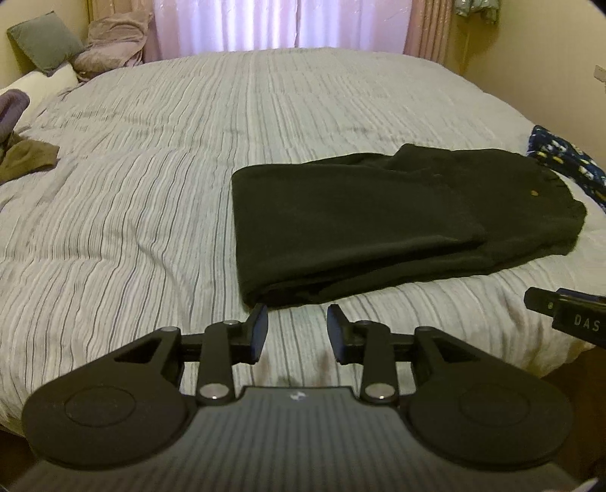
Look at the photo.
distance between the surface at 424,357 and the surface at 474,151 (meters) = 0.429
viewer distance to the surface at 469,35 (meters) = 1.226
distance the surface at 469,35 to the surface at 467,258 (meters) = 1.963
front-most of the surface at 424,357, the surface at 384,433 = surface at 384,433
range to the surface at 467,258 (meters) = 0.242
